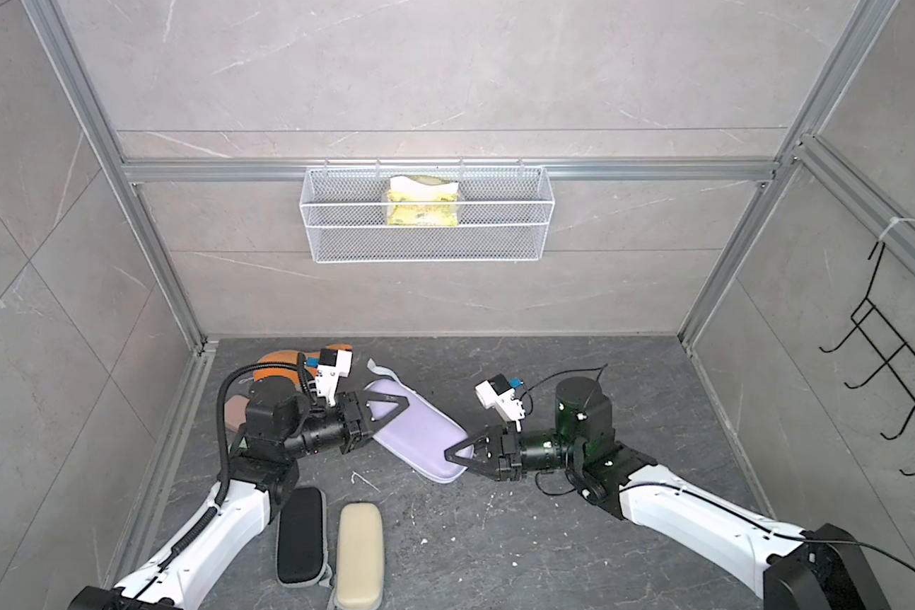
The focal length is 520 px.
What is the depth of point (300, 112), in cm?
86.6
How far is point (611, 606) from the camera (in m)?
0.846
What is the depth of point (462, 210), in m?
0.894
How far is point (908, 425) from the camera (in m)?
0.716
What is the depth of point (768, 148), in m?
0.925
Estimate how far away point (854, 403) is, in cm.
80.5
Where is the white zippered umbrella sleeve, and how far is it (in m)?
(357, 589), 0.822 m
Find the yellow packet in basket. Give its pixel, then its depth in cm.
(425, 199), 88.9 cm
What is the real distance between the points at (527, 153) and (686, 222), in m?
0.373
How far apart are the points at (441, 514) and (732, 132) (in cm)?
85.2
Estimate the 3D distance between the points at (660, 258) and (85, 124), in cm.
110.7
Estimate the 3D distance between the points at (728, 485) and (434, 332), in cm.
69.4
